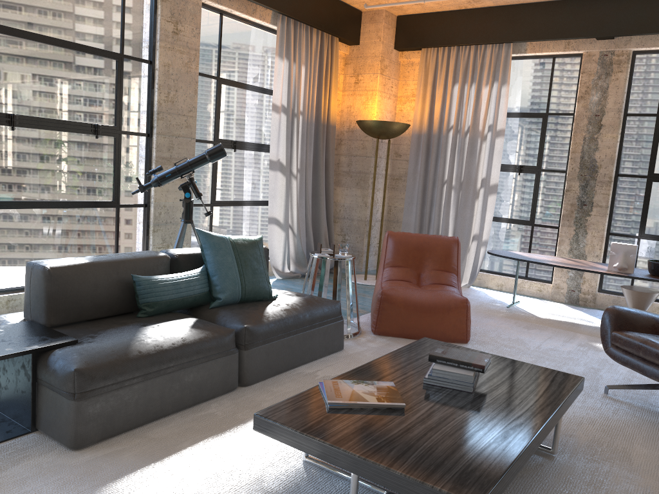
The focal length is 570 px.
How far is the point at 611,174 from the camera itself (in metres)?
5.98

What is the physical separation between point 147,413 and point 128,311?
740 mm

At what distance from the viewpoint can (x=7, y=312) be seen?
165 inches

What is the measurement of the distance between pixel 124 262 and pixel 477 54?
5011mm

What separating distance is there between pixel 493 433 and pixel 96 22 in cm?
421

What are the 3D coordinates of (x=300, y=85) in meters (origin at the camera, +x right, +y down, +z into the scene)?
(-0.32, -1.77, 6.26)

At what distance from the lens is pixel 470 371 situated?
262cm

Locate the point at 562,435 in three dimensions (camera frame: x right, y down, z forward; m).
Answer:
(1.19, 0.97, 2.92)

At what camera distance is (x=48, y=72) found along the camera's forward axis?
4.26 meters

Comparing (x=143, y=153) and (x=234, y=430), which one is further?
(x=143, y=153)

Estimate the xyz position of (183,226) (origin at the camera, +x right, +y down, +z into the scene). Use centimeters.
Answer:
(-118, -17, 463)

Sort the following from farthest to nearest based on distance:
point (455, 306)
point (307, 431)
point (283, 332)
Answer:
point (455, 306) > point (283, 332) > point (307, 431)

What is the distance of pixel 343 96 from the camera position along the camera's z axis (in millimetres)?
7229

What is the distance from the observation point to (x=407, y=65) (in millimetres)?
7261

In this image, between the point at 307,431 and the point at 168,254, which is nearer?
the point at 307,431

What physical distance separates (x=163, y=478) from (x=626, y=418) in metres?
2.53

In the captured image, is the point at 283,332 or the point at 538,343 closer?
the point at 283,332

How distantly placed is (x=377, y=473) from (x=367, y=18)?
6.19 meters

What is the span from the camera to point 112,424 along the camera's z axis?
8.30ft

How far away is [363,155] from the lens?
23.3 feet

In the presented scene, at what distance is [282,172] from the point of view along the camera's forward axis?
20.6ft

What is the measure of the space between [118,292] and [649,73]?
5527 mm

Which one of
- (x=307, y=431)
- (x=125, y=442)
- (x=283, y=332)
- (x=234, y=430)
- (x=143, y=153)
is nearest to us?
(x=307, y=431)
